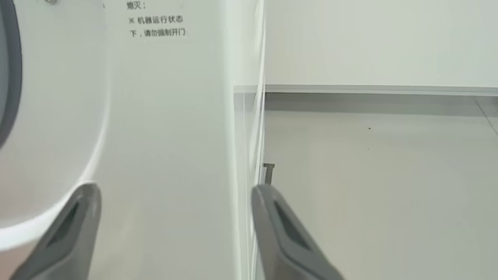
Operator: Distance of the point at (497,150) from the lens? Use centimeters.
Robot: 77.6 cm
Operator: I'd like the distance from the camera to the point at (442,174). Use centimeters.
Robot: 72.0 cm
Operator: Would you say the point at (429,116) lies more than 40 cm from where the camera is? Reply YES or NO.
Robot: YES
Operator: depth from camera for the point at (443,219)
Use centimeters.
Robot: 63.5 cm
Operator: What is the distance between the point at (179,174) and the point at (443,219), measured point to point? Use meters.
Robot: 0.528 m
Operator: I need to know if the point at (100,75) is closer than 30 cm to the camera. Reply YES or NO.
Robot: YES
